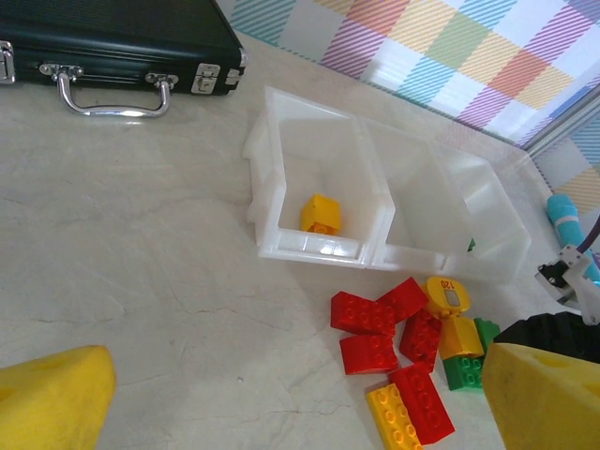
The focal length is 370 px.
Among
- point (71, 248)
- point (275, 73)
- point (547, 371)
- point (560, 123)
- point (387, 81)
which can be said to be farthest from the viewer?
point (560, 123)

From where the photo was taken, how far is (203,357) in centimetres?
28.9

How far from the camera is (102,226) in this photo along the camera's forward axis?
30.9 cm

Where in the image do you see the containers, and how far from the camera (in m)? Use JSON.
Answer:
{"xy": [309, 248], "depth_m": 0.349}

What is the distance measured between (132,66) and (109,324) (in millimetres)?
261

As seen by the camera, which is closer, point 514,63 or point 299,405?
point 299,405

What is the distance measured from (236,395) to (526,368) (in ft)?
0.816

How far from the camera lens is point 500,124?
854 millimetres

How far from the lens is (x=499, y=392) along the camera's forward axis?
8.7cm

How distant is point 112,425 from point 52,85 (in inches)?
12.45

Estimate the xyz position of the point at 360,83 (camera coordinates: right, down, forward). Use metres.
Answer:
(0.122, -0.264, 0.680)

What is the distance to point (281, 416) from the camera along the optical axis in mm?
291

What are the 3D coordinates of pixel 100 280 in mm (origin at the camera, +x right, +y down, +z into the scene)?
(-151, 42, 285)

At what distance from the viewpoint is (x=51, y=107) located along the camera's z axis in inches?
13.80

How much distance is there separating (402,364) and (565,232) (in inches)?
20.53

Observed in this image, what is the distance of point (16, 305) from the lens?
251mm

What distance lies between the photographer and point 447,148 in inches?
19.80

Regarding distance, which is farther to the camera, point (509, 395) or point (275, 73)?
point (275, 73)
